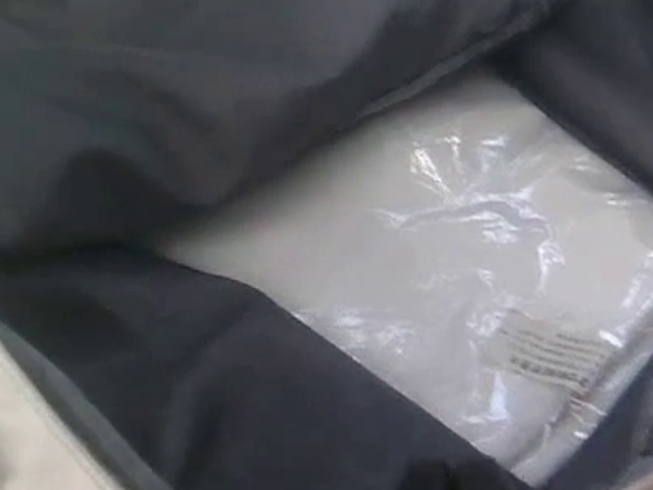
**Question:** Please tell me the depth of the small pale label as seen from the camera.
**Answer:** 34.1 cm

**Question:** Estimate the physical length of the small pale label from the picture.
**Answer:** 4.6 cm

